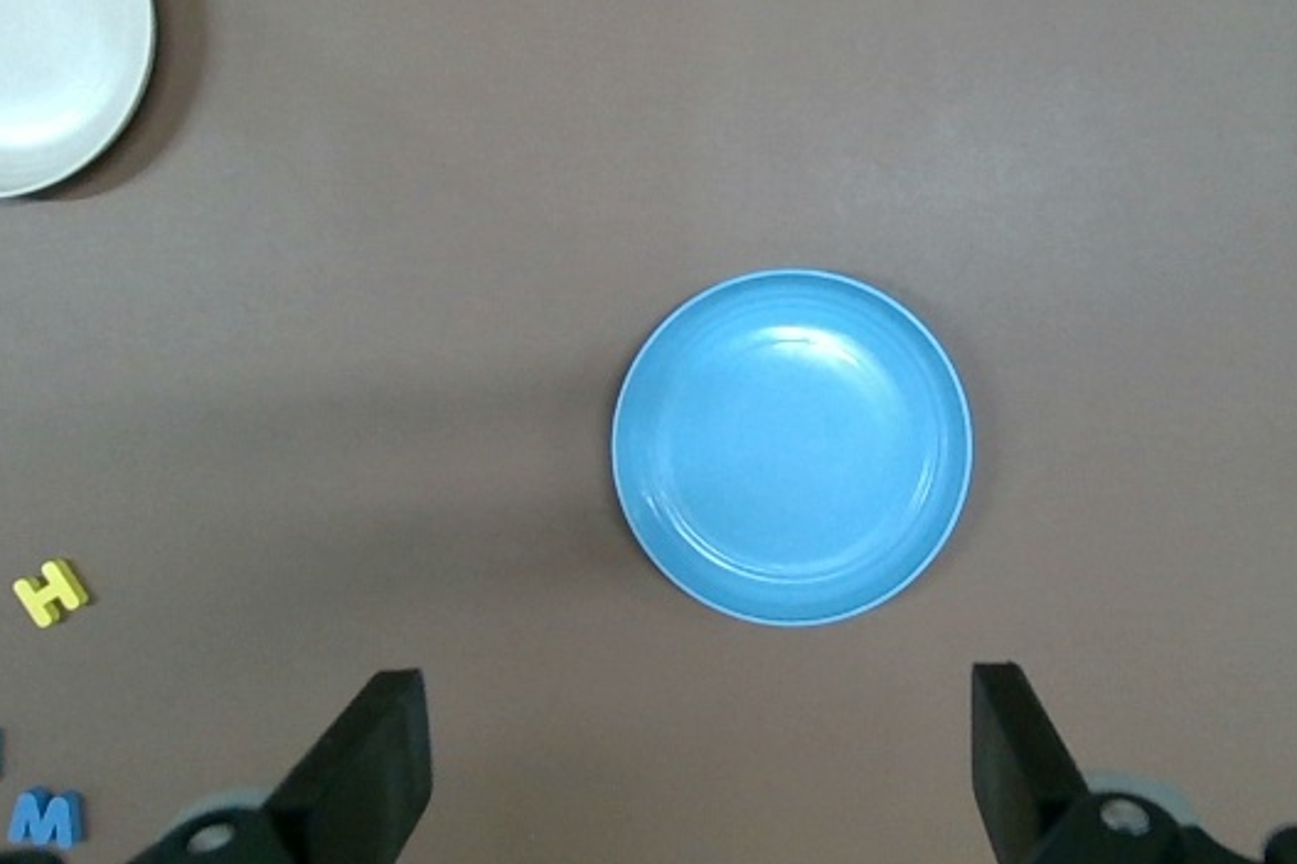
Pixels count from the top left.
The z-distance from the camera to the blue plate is 53.8 cm.
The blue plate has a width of 19.6 cm.
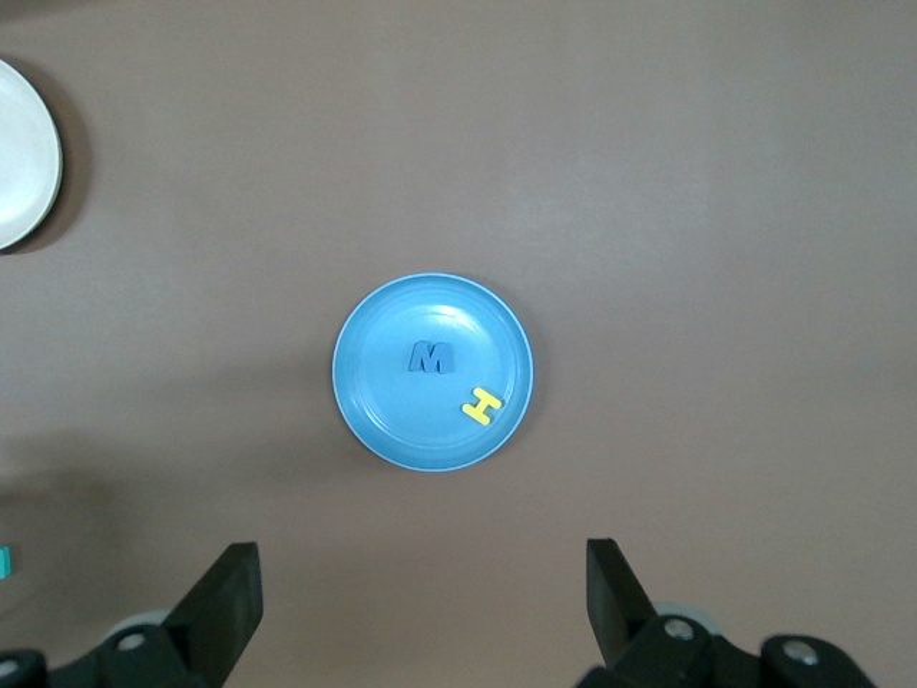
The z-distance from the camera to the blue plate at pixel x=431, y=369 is 55.9 cm.
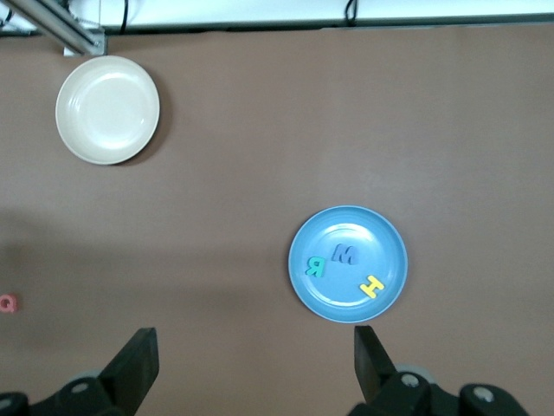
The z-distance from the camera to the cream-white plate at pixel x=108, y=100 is 62.8 cm.
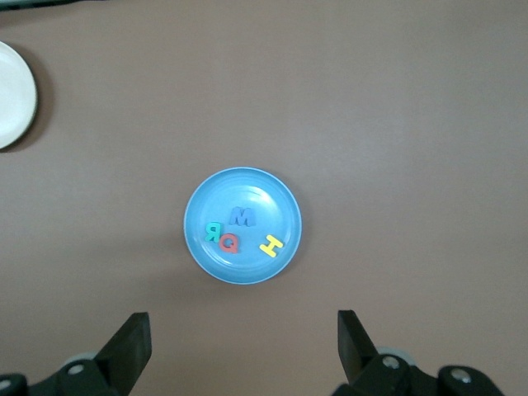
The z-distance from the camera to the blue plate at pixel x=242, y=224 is 55.1 cm.
